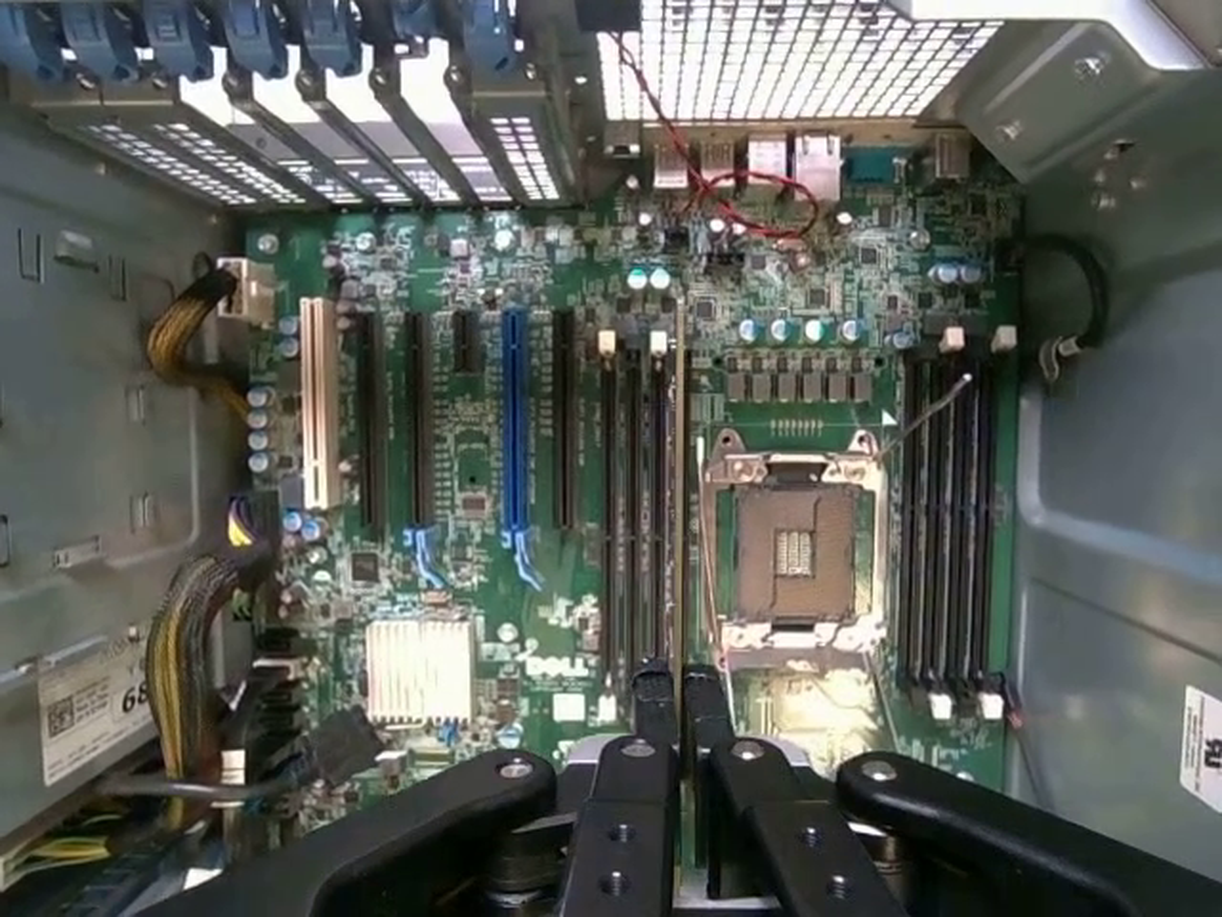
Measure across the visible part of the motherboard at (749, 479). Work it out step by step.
Actual size: about 30.6 cm
Edges: (282, 506), (1012, 464)
Apparent size = sqrt((1012 - 282)^2 + (506 - 464)^2) = 731 px
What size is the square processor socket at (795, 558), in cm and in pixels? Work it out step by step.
Actual size: about 5.6 cm
Edges: (794, 623), (797, 490)
Apparent size = sqrt((797 - 794)^2 + (623 - 490)^2) = 133 px
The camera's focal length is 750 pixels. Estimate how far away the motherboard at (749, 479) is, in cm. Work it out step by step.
Depth = focal length * actual size / apparent size = 750 * 30.6 / 731 = 31.4 cm
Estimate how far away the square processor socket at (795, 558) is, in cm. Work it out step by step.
Depth = focal length * actual size / apparent size = 750 * 5.6 / 133 = 31.6 cm
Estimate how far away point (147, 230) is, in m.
0.265
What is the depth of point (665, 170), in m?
0.291
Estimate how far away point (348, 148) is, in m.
0.245
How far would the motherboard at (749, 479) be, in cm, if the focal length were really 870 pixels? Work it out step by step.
Depth = focal length * actual size / apparent size = 870 * 30.6 / 731 = 36.4 cm
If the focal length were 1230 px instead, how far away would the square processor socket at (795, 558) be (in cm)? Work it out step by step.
Depth = focal length * actual size / apparent size = 1230 * 5.6 / 133 = 51.8 cm
